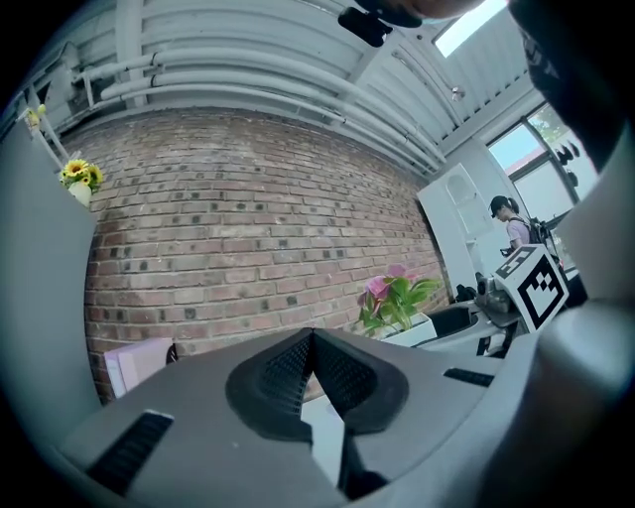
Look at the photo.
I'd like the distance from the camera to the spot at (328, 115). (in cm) 103.0 centimeters
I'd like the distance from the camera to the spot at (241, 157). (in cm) 67.1 centimeters
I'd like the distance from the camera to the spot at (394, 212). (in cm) 112.2 centimeters
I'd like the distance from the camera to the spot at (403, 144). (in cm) 141.3 centimeters
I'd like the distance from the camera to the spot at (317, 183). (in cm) 83.5 centimeters
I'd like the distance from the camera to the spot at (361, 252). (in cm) 79.7 centimeters
